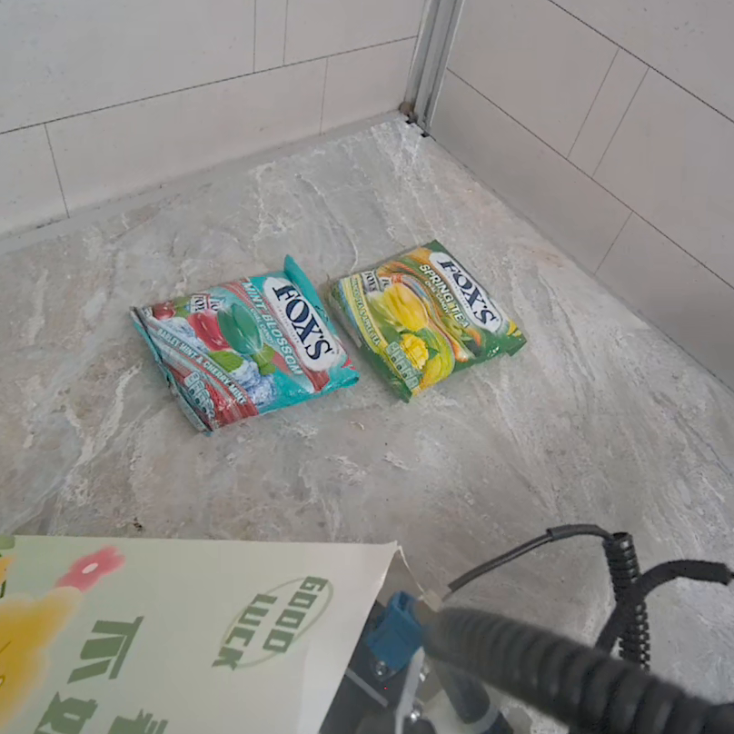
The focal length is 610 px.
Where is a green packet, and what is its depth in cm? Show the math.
Position in the image: (430, 326)
Edges: (400, 254), (453, 372)
Span in pixels = √((453 − 400)² + (372 − 254)²) = 129 px
Physical span ≈ 12.2 cm
Distance from the camera = focal length × physical span / span in pixels = 610 × 12.2 / 129 = 57.7 cm
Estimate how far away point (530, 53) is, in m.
0.693
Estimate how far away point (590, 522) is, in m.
0.487
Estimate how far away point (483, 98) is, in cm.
76.1
